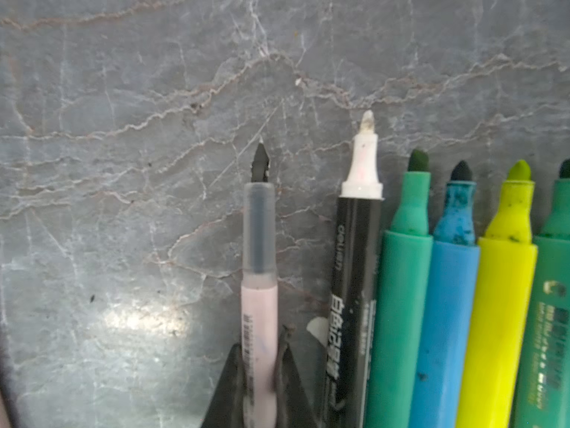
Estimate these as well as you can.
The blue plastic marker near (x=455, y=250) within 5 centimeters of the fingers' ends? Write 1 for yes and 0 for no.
0

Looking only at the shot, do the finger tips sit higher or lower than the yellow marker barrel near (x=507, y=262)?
Lower

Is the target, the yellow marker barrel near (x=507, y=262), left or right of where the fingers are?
Right

